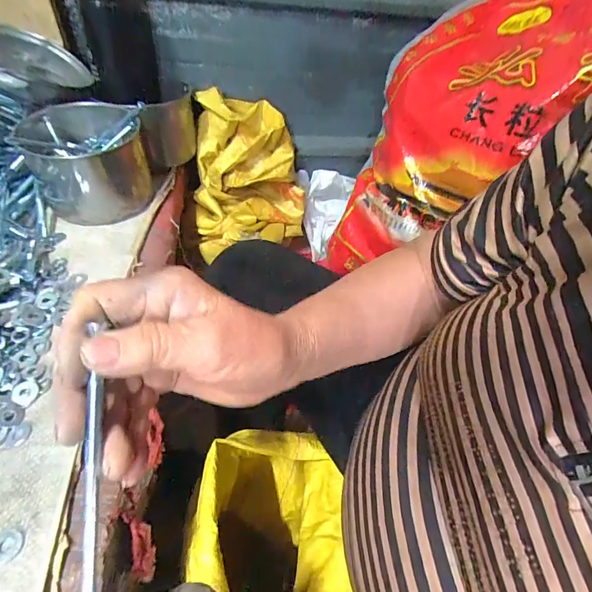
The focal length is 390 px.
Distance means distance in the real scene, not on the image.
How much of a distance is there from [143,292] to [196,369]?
4.8cm

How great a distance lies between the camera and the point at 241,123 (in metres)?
0.595

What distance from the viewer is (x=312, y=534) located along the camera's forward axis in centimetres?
39.7

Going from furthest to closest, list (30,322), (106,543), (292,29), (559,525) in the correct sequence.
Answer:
(292,29)
(30,322)
(106,543)
(559,525)

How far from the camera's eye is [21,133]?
0.441 meters

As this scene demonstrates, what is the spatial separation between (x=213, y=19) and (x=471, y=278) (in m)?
0.507

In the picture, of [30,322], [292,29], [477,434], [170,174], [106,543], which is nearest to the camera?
[477,434]

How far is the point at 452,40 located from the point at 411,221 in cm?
25.3

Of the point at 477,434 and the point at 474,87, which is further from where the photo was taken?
the point at 474,87

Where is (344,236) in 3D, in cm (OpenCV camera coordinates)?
(7.8, -9.5, 61.3)

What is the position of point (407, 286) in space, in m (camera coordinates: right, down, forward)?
(0.094, -0.008, 0.324)

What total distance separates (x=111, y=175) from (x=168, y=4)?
0.244m

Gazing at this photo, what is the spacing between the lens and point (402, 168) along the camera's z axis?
507mm

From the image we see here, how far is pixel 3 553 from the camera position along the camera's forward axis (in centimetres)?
25.3

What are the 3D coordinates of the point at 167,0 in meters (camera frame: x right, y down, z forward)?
(-0.165, -0.380, 0.500)

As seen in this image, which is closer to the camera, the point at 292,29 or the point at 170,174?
the point at 292,29

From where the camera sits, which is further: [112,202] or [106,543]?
[112,202]

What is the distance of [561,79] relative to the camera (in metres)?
0.380

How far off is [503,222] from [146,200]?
1.405ft

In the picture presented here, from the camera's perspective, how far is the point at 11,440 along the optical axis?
0.994 feet

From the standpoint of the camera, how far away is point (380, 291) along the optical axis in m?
0.319

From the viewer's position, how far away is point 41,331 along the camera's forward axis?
1.213 ft

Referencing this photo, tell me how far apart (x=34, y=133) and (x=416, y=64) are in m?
0.481
